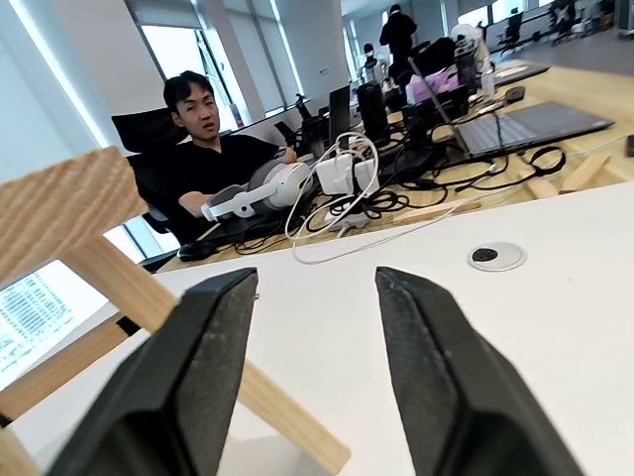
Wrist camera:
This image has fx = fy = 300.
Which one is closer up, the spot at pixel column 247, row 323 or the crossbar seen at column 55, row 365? spot at pixel column 247, row 323
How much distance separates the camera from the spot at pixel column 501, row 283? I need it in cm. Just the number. 29.1
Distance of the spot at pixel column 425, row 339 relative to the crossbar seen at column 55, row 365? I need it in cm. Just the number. 16.8
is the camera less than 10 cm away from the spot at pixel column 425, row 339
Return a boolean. True
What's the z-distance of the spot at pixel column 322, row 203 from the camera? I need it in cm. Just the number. 67.2
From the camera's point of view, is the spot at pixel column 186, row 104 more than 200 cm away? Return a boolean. False
